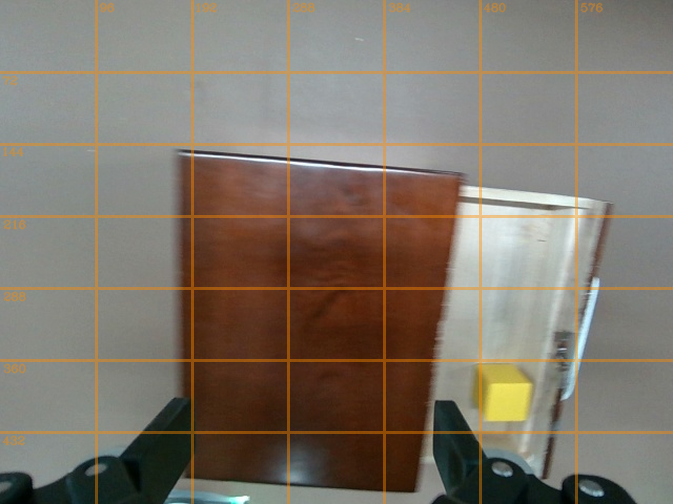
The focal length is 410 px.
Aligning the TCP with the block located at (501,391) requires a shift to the right.
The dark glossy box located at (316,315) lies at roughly 39 cm from the camera.
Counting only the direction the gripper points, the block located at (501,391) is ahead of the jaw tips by 29 cm.
